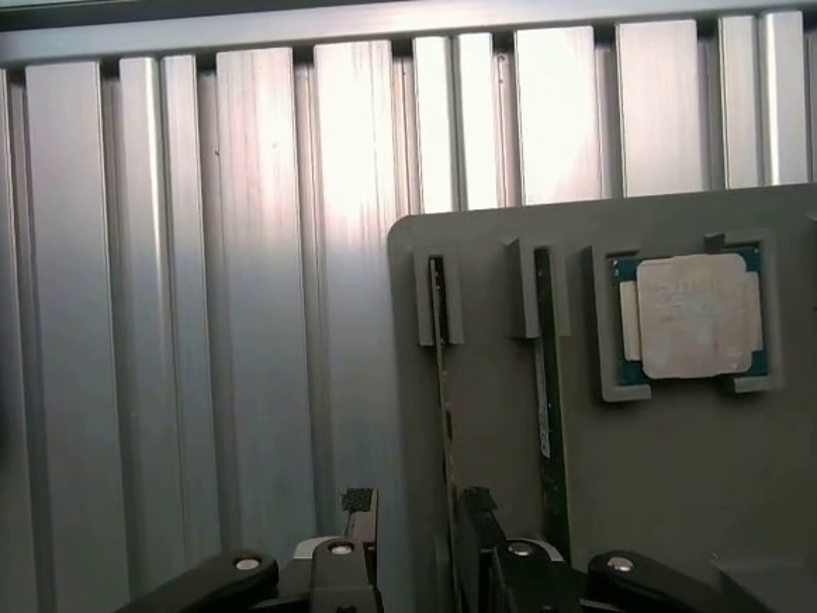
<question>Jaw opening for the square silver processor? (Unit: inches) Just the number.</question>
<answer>1.9</answer>
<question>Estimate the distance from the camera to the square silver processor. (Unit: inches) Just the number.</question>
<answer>7.7</answer>
